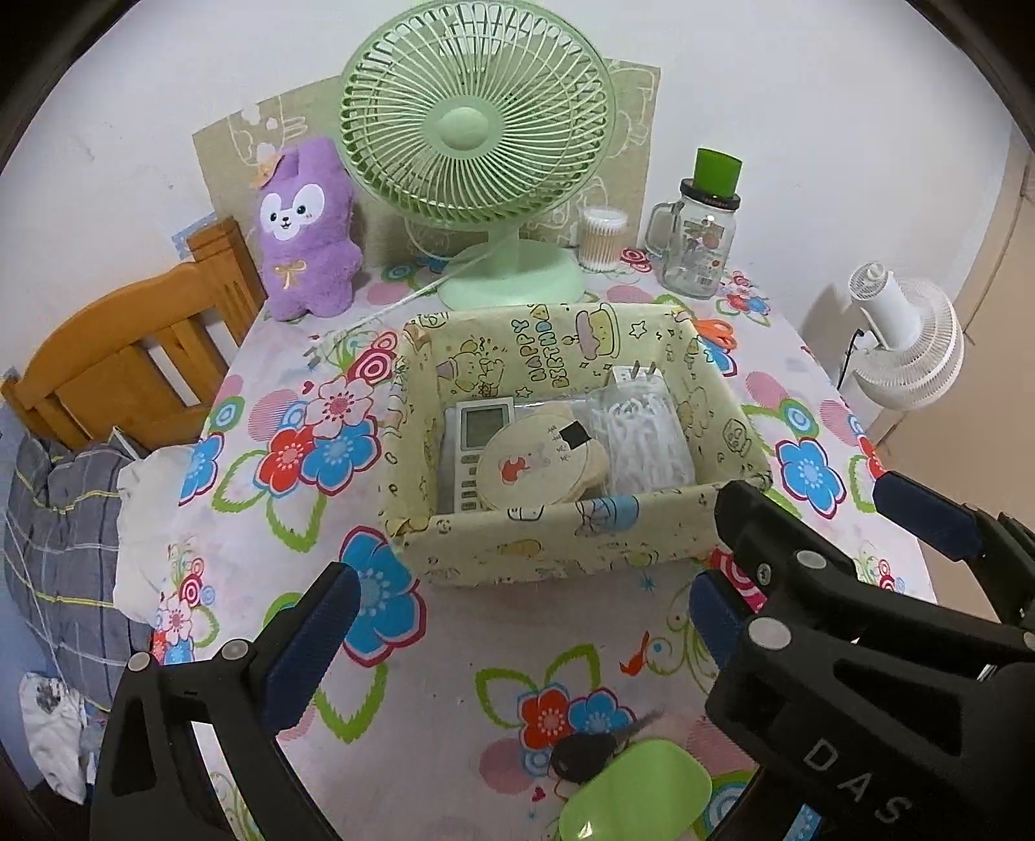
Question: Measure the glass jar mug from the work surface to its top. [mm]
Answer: 127

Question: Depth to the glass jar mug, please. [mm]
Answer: 374

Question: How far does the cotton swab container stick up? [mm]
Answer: 74

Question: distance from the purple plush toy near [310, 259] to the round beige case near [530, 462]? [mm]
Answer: 353

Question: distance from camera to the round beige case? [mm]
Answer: 238

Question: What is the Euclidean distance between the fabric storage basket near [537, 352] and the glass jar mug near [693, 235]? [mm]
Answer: 272

